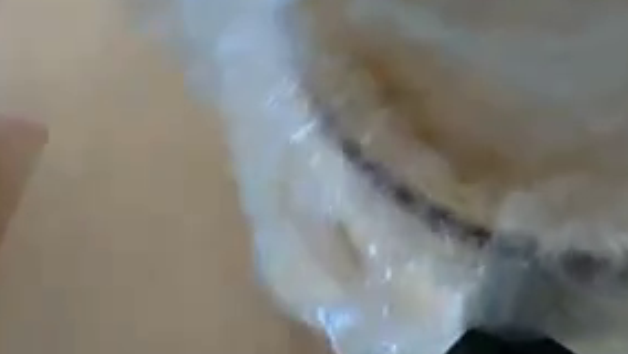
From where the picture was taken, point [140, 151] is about nine inches away.
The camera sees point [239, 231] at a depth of eight inches.
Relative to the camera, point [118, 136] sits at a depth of nine inches.
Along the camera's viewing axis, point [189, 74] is nine inches out.
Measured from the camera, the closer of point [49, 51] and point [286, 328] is point [286, 328].
